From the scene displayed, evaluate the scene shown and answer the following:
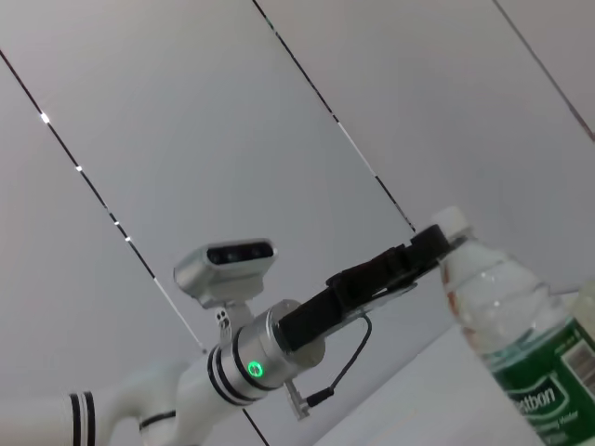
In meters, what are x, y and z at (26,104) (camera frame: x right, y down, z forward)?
(-0.415, -0.179, 0.851)

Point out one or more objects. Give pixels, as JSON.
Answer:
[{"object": "bottle", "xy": [512, 320]}]

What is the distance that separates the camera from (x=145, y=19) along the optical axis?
89.9cm

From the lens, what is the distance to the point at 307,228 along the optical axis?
92.3 cm

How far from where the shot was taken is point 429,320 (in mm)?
945

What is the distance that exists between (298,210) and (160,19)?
37.6 cm

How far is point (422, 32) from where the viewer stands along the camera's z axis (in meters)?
0.713

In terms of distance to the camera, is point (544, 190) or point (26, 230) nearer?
point (544, 190)

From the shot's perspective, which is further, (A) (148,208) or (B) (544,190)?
(A) (148,208)

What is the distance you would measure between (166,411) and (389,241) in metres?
0.575

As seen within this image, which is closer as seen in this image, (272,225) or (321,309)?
(321,309)

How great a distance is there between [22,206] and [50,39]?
260 millimetres

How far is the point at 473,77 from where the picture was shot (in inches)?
26.92

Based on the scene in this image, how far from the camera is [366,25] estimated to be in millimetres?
789

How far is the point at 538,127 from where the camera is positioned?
64.6 centimetres

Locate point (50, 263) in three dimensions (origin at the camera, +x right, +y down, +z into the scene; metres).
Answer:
(-0.373, 0.058, 0.837)

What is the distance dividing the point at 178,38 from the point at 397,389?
0.647m

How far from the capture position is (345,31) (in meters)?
0.833
